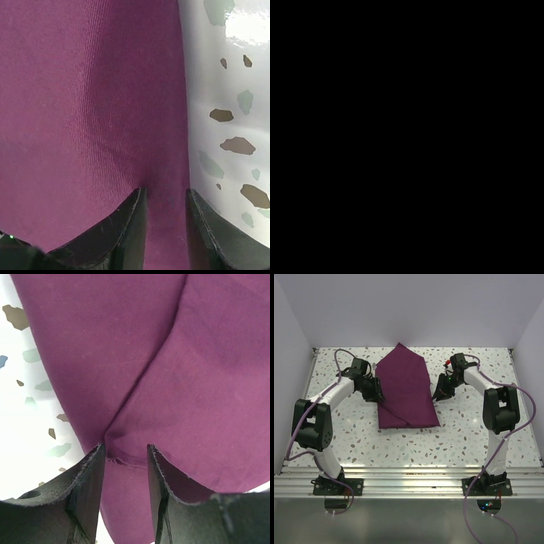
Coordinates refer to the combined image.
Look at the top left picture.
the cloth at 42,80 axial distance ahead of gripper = 0.035 m
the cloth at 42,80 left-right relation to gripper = left
